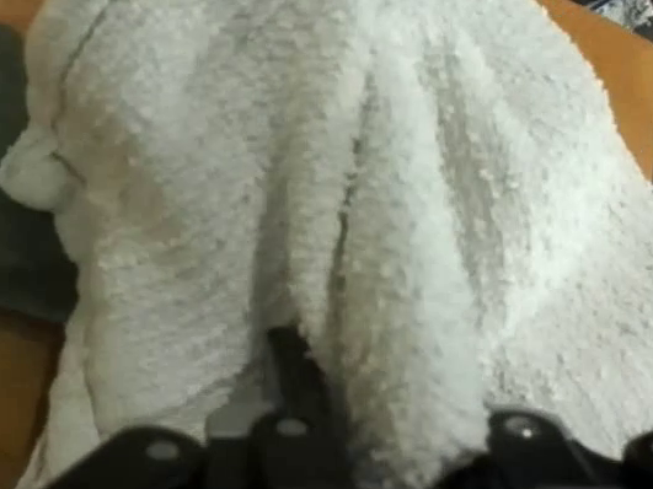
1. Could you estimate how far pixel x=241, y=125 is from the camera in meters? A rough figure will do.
0.16
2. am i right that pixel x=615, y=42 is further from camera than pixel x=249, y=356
yep
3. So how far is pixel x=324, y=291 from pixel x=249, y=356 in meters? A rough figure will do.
0.02
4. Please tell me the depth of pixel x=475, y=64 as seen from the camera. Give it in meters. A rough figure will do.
0.18
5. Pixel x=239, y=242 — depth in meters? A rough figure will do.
0.16
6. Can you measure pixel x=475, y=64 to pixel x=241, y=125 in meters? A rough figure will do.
0.05
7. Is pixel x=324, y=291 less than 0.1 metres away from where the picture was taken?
nope
